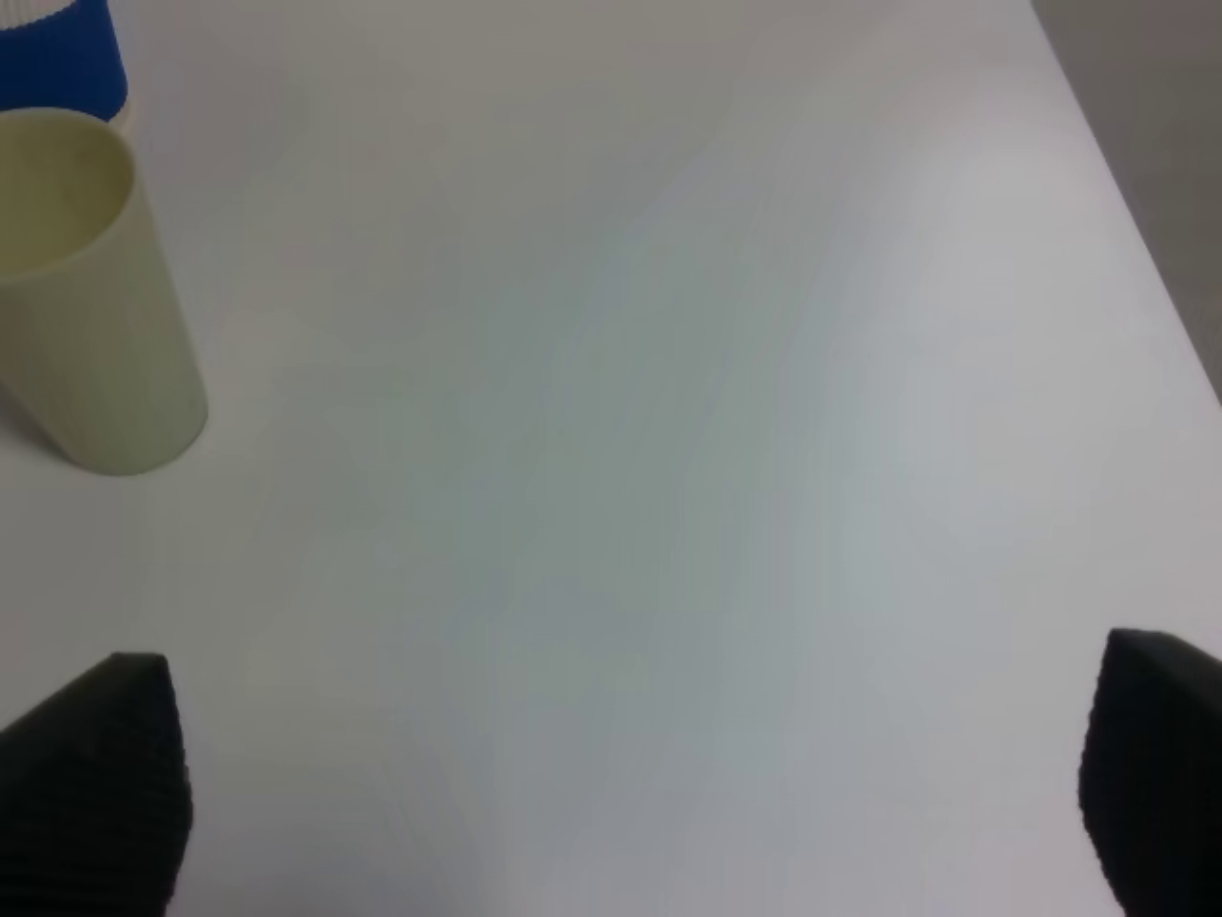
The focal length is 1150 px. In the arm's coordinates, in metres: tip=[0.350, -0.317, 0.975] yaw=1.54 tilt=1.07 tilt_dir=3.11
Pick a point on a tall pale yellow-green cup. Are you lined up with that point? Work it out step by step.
Tall pale yellow-green cup: pixel (96, 344)
Where the gripper would land, going straight down: below the picture
Offset right in the picture ≈ -0.153 m
Offset up in the picture ≈ 0.189 m
Picture right, in the arm's axes = (cos(yaw), sin(yaw)) = (cos(1.54), sin(1.54)) = (0.031, 1.000)
Picture up, in the arm's axes = (-sin(yaw), cos(yaw)) = (-1.000, 0.031)
Move = offset right × picture right + offset up × picture up = -0.153 × (0.031, 1.000) + 0.189 × (-1.000, 0.031) = (-0.194, -0.147) m
Target = tip + move = (0.350, -0.317) + (-0.194, -0.147) = (0.156, -0.464) m
Length of the move = √((-0.194)² + (-0.147)²) = 0.243 m
Lined up (within 0.02 m)? 0.243 ≥ 0.02, so no
